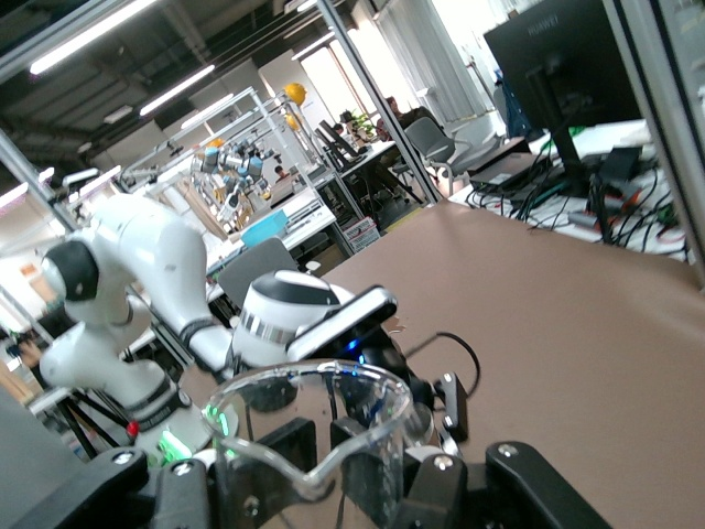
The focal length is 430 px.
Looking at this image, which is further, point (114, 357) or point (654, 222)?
point (114, 357)

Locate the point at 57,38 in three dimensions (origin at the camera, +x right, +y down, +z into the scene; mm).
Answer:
(-930, -713, 1323)

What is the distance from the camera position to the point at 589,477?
0.467 meters

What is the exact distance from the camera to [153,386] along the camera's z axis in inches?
37.18

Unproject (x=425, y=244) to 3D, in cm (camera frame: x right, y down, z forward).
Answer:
(22.3, -6.9, 134.7)

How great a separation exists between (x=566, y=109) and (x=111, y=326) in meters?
1.157

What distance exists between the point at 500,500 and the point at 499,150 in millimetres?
1639

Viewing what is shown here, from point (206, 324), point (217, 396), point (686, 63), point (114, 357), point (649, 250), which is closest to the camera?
point (217, 396)

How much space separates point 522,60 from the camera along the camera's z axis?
3.515 ft

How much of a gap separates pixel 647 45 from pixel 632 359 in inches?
15.03

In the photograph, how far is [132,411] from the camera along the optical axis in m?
0.936

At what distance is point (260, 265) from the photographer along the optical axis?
2463mm

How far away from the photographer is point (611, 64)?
0.857 meters

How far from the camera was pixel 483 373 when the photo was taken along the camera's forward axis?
0.705 metres

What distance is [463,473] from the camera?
0.107 m

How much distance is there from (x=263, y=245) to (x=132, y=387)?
1.610 meters

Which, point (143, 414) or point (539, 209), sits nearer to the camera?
point (143, 414)
